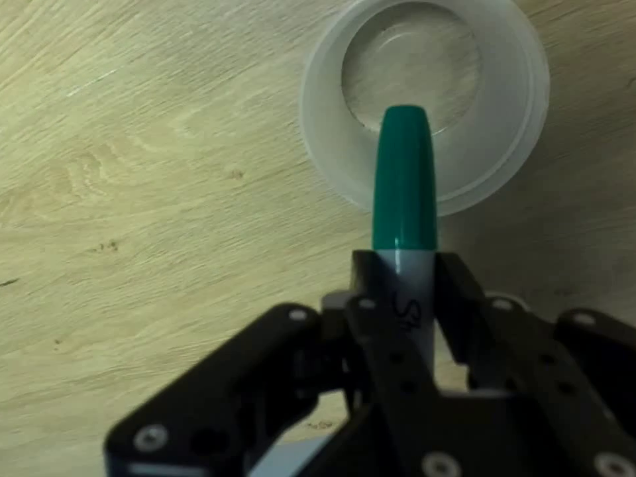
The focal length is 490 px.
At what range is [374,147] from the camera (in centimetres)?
31.5

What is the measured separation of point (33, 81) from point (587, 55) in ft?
1.15

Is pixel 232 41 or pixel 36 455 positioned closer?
pixel 232 41

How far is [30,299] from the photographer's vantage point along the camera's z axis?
1.382ft

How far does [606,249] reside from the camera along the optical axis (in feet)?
1.14

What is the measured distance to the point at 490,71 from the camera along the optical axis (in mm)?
287

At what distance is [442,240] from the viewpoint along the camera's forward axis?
0.36 meters

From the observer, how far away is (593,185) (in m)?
0.33

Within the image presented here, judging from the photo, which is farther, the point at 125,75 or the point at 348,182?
the point at 125,75

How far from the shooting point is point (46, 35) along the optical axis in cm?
30.8

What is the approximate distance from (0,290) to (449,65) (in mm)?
407

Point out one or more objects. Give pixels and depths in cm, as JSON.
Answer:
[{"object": "green-capped marker", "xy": [405, 179], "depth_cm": 16.9}, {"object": "translucent plastic cup", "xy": [423, 72], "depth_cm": 29.8}]

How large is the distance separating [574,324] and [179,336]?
361 mm

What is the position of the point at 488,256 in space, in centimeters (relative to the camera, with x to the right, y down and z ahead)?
(12.5, 1.3, 35.9)

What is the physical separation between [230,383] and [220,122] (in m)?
0.26

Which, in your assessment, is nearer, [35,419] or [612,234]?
[612,234]

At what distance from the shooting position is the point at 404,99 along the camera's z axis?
1.009 ft

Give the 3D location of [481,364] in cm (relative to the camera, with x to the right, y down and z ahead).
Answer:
(4.2, 3.2, 12.6)
